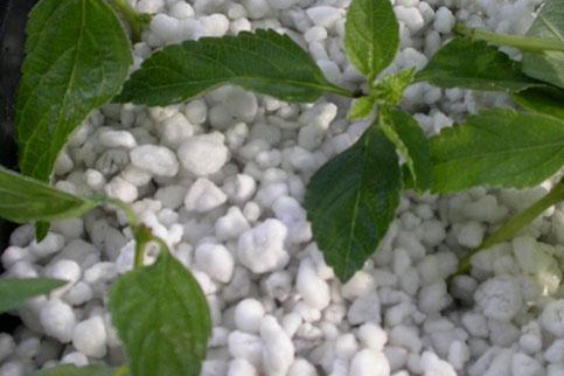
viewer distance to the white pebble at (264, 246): 38 centimetres.
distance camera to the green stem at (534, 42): 40 centimetres.
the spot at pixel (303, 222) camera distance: 39 centimetres.
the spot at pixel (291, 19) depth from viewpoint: 43 centimetres.
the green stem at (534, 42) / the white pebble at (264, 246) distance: 8 centimetres.
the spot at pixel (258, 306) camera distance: 38 centimetres.
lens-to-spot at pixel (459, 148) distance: 38 centimetres.
